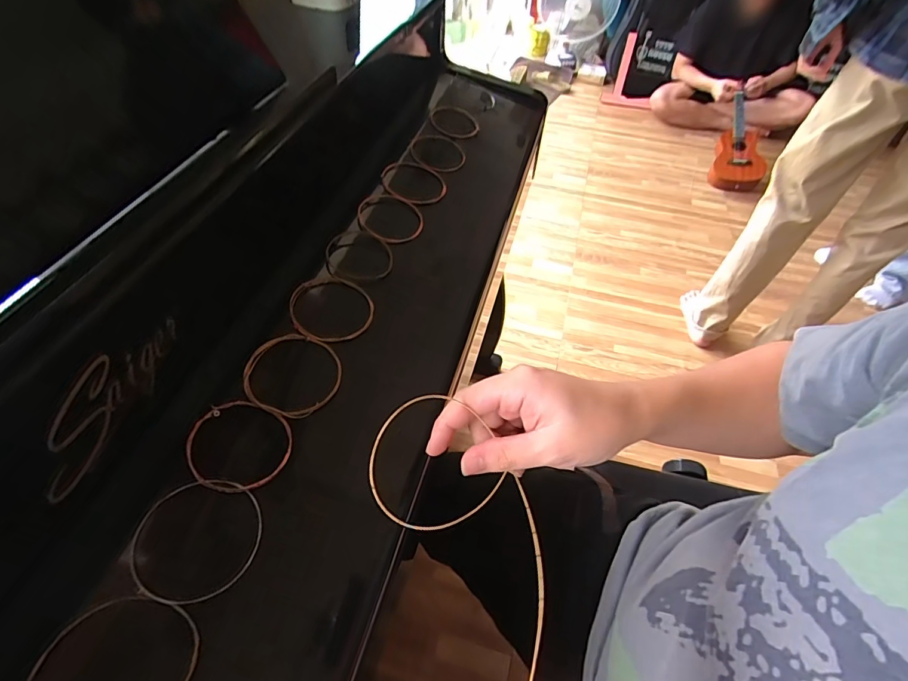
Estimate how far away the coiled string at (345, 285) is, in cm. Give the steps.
Endpoints: (288, 310), (375, 310)
Actual size ≈ 7.8 cm
Size in pixels = 375 - 288 = 87 px
Focal length ≈ 440 px
Distance = focal length · actual size / size in pixels = 440 · 7.8 / 87 = 39.4 cm
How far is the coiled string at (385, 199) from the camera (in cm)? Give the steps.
Endpoints: (356, 219), (424, 219)
Actual size ≈ 7.3 cm
Size in pixels = 424 - 356 = 68 px
Distance = focal length · actual size / size in pixels = 440 · 7.3 / 68 = 47.2 cm
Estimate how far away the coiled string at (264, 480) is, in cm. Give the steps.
Endpoints: (184, 446), (293, 446)
Actual size ≈ 7.7 cm
Size in pixels = 293 - 184 = 109 px
Distance = focal length · actual size / size in pixels = 440 · 7.7 / 109 = 31.1 cm
